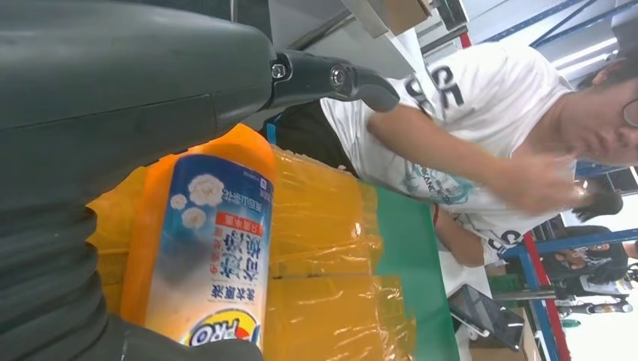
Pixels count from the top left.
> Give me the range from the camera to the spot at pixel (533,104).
65.3 centimeters
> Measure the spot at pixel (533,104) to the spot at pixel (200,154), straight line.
69.3 centimeters
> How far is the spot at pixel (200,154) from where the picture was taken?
21.2 centimeters
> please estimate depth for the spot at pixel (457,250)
94.6 centimeters
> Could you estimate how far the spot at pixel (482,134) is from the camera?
68.8 centimeters
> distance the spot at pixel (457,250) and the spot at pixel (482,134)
40.0 centimeters
